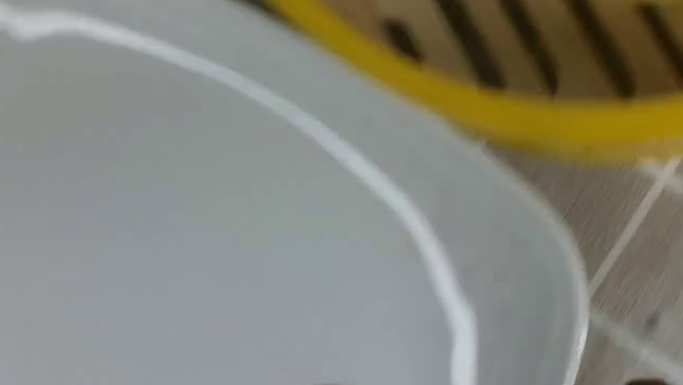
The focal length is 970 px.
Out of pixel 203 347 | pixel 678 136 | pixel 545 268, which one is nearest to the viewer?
pixel 678 136

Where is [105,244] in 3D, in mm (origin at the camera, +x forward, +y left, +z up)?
(305, 71, -16)

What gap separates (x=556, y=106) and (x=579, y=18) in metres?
0.053

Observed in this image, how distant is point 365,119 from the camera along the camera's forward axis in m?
0.273

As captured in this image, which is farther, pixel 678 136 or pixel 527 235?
pixel 527 235

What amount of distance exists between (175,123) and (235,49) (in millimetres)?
29

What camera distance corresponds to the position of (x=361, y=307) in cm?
27.6

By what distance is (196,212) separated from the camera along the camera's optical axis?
0.295m

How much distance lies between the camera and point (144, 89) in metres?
0.303

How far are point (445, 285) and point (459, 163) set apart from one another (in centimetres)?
3.4

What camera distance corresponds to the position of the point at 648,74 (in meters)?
0.240

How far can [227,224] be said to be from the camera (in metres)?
0.292

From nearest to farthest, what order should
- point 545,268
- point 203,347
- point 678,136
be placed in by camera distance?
point 678,136, point 545,268, point 203,347

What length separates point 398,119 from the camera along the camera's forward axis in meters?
0.265

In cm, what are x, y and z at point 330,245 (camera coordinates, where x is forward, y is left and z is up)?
(28.0, 0.3, -1.5)

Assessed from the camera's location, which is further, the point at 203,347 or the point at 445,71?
the point at 203,347

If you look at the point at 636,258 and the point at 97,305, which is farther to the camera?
the point at 97,305

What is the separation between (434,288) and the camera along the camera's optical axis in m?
0.267

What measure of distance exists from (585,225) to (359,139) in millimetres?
68

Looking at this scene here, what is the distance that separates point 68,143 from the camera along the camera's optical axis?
31.2 centimetres

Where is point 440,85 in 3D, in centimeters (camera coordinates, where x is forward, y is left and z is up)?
(21.6, -2.2, 2.4)

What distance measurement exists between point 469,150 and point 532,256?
0.032 metres

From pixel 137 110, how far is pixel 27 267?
2.38 inches
